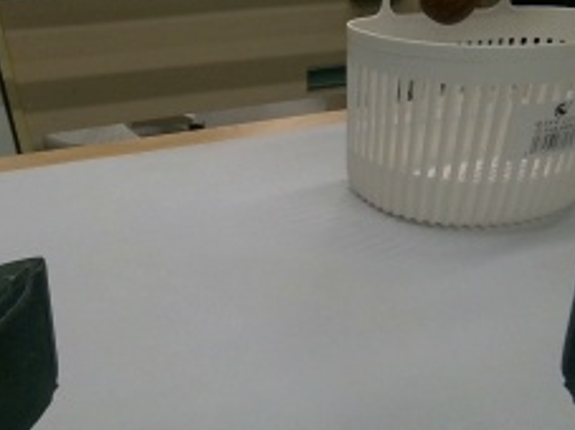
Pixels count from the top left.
**Question:** Can the camera see the basket right now?
**Answer:** Yes.

